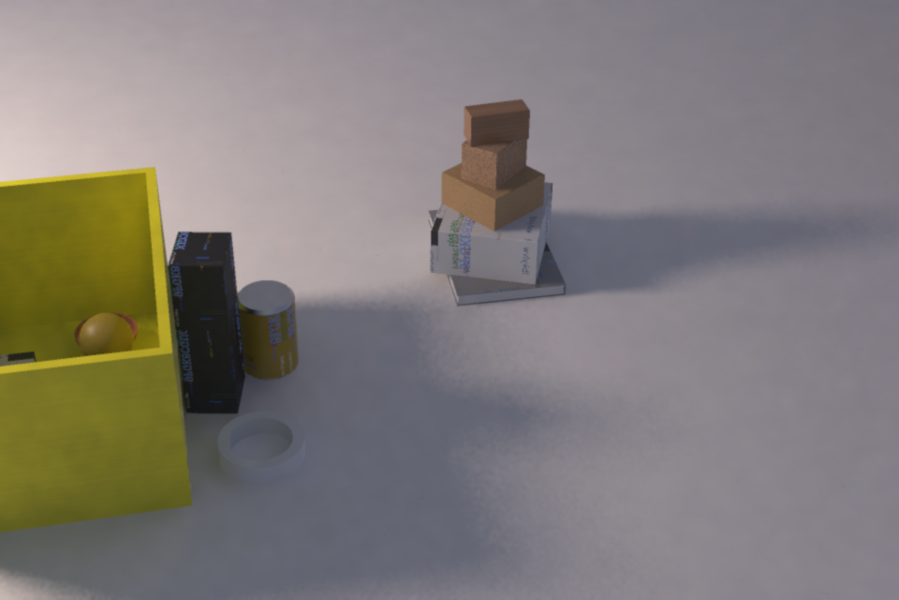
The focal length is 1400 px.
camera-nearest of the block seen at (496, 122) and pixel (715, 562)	pixel (715, 562)
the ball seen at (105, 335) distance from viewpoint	1.74 m
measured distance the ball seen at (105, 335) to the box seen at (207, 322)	0.16 m
